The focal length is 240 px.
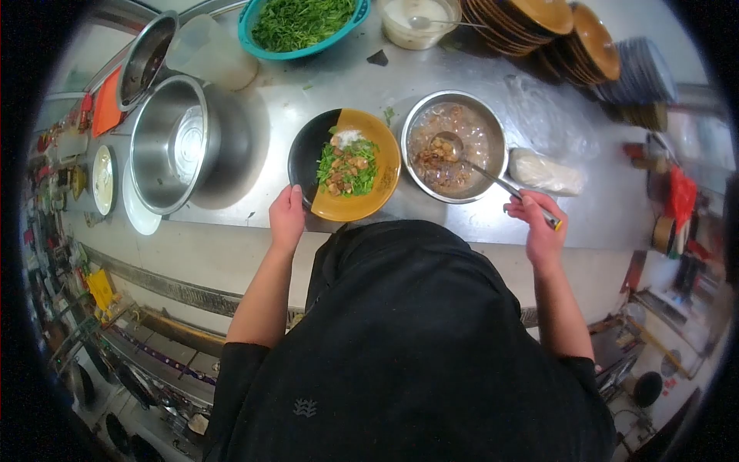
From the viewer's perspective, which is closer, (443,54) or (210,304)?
(443,54)

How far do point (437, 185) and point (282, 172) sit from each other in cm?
35.0

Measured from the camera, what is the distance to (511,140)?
51.2 cm

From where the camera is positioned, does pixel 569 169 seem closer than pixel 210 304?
Yes

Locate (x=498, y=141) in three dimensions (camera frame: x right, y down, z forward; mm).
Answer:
(271, -203, 474)

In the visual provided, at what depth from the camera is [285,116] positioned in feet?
1.542

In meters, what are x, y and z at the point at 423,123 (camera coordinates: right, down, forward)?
(0.088, -0.221, 0.453)

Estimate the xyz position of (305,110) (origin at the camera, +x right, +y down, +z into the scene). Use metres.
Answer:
(-0.174, -0.273, 0.475)

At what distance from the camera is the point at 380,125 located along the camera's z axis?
0.431m

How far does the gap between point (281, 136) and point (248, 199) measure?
0.174 m

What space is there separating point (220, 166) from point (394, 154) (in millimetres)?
438

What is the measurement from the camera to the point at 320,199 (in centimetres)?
46.6

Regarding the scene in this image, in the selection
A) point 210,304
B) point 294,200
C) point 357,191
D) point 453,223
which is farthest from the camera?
point 210,304

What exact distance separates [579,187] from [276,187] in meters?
0.817

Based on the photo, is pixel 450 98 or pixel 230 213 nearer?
pixel 450 98

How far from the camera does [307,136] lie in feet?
1.406

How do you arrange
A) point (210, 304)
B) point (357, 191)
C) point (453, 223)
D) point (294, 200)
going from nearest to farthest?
point (294, 200) < point (357, 191) < point (453, 223) < point (210, 304)

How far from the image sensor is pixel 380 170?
1.564ft

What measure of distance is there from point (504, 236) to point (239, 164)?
2.332 feet

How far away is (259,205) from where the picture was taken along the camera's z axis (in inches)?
20.43

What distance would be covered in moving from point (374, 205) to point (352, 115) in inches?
7.36

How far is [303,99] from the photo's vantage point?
467 mm

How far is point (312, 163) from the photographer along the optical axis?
47.0 centimetres
